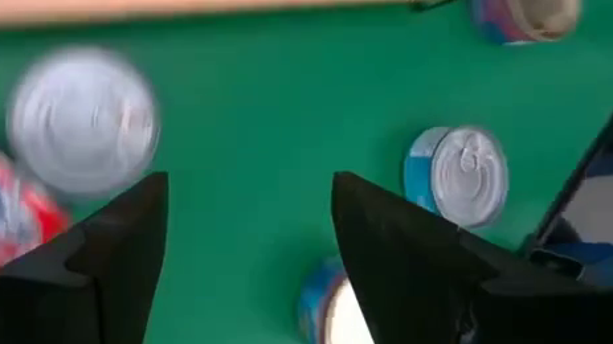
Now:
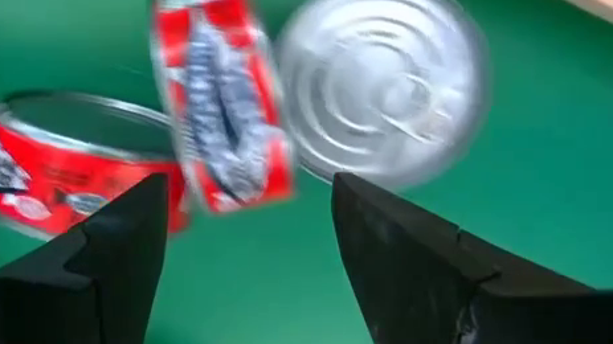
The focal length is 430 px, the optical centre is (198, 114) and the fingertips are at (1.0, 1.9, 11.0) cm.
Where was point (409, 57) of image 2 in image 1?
[97, 91]
